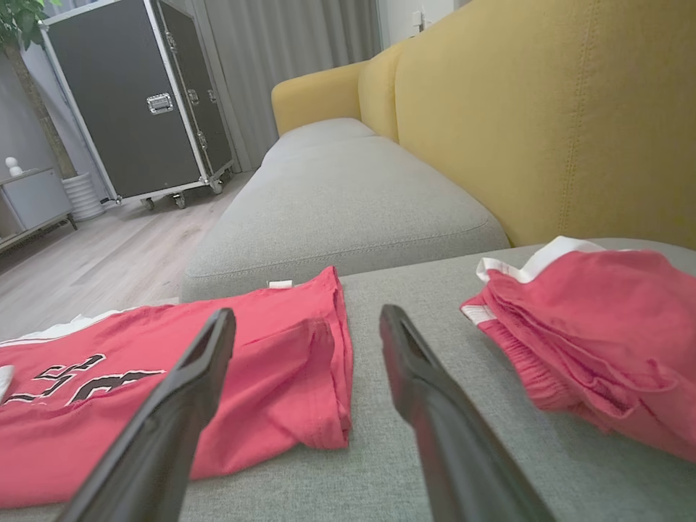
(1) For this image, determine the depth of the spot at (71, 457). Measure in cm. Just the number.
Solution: 19.1
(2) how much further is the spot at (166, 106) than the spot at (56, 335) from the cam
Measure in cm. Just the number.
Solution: 188.6
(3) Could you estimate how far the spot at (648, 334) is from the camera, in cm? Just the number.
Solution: 19.5
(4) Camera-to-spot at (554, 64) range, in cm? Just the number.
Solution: 48.5
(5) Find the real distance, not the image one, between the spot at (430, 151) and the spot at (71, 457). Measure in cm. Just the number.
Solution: 104.3
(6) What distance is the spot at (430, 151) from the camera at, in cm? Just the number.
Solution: 105.6
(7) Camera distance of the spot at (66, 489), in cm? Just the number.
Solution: 17.0
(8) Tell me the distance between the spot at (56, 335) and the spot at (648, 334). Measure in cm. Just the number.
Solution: 53.1
